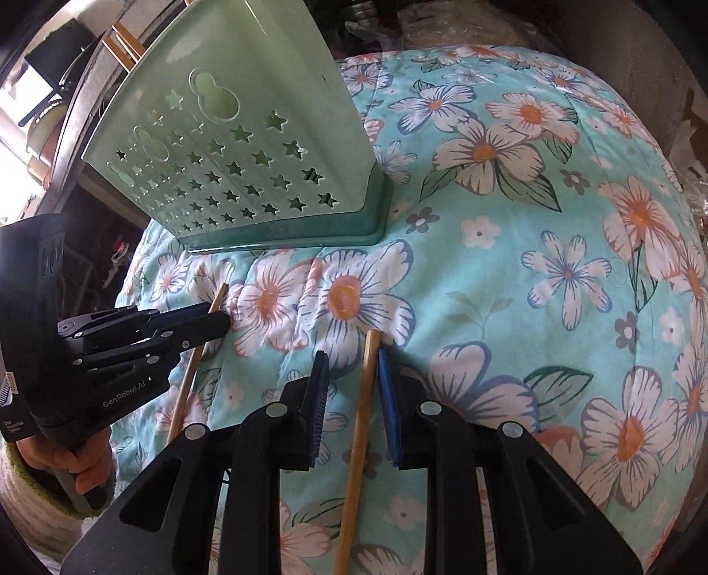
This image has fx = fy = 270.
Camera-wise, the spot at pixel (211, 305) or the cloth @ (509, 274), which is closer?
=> The cloth @ (509, 274).
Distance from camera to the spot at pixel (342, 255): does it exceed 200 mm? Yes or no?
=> No.
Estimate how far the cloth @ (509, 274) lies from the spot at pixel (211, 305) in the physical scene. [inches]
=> Approximately 7.0 in.
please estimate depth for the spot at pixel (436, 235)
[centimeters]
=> Approximately 12.4 cm.
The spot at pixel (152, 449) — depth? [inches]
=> Approximately 6.0 in.
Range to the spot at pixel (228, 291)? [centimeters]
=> Approximately 17.1 cm.
